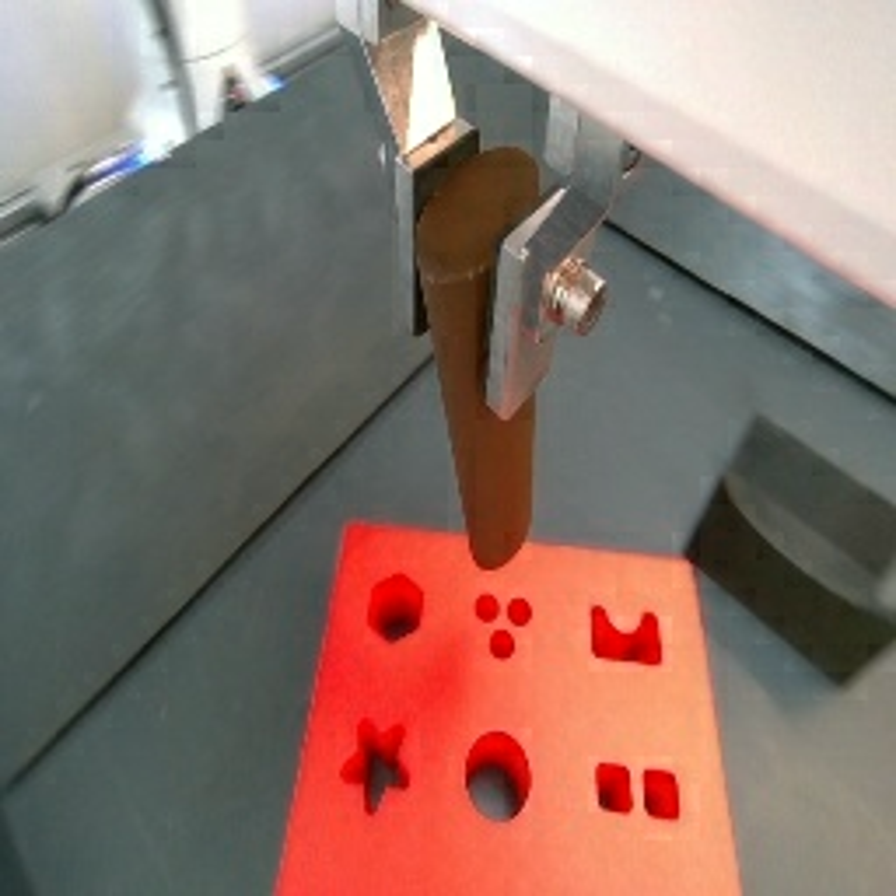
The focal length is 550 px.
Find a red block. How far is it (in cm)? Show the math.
Pixel: (572, 687)
Opposite edges: (313, 710), (712, 710)
Apparent size = 712 - 313 = 399 px
True size ≈ 22.7 cm
Distance = focal length × true size / apparent size = 550 × 22.7 / 399 = 31.3 cm
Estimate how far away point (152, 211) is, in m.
0.38
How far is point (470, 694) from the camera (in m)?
0.32
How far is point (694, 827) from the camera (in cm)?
28.1
